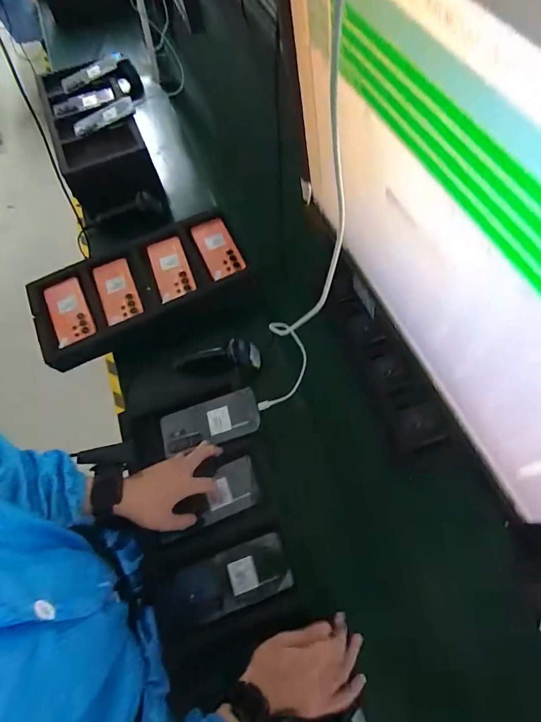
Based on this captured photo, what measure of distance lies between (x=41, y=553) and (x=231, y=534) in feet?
0.936

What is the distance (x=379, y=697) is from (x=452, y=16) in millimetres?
869

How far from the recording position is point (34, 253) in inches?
76.54

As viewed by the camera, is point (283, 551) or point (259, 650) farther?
point (283, 551)

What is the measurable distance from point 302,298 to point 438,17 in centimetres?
71.4

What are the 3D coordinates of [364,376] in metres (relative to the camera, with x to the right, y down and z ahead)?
(0.198, 0.032, 0.814)

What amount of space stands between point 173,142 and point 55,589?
1292mm

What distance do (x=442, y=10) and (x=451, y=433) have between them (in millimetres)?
709

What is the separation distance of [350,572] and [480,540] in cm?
19.3

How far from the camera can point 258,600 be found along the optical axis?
54.7 cm

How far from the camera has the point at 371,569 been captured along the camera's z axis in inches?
22.56

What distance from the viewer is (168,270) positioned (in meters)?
0.870

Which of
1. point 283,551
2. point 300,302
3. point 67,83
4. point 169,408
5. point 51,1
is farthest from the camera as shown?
point 51,1

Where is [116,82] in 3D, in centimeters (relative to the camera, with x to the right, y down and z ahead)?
(-46.9, -84.6, 117.0)

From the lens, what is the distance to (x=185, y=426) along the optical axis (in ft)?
2.168

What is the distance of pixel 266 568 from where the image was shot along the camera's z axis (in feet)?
1.860

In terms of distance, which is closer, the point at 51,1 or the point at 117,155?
the point at 117,155

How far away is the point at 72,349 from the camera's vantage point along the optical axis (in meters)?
0.788

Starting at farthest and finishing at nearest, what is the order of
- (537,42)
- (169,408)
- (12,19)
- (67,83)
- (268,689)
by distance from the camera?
(12,19), (67,83), (169,408), (268,689), (537,42)

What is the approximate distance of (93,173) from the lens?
103.3 centimetres

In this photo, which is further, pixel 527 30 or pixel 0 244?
pixel 0 244

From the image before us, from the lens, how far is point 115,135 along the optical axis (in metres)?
1.045

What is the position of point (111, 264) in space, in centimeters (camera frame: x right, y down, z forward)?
(-36.9, -22.4, 89.0)
